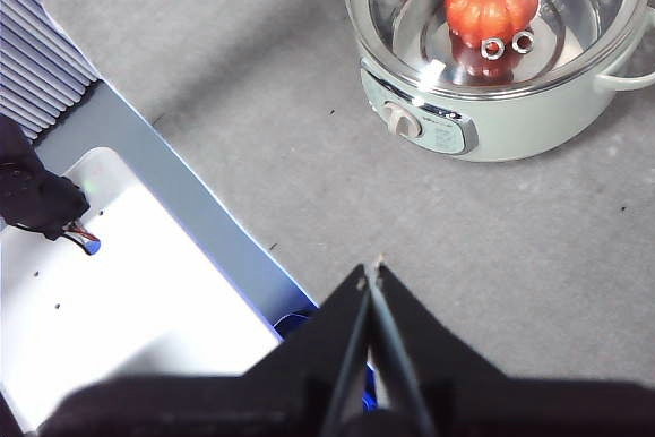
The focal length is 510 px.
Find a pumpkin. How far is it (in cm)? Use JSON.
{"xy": [493, 5], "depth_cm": 43.3}
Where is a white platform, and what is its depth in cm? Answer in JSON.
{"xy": [147, 305], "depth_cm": 51.2}
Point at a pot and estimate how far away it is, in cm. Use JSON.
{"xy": [460, 105], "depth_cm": 38.7}
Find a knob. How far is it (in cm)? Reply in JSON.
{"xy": [403, 123], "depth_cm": 43.5}
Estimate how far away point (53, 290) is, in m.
0.54
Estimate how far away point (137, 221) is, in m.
0.55
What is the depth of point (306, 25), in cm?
60.7
